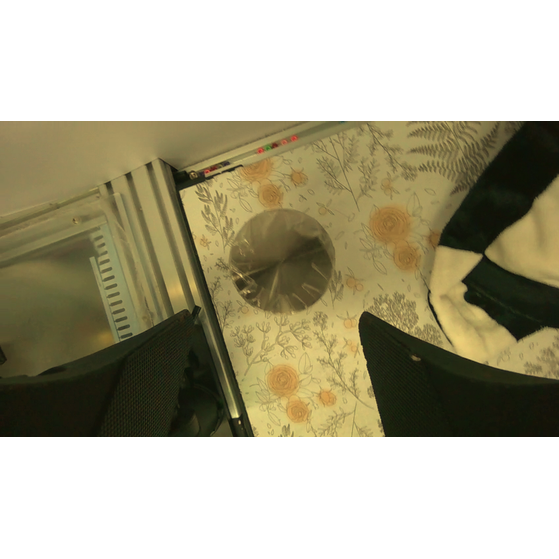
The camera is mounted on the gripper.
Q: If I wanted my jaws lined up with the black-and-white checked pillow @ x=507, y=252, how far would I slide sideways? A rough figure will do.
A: right: 0.22 meters
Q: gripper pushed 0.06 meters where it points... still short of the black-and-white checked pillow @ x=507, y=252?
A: yes
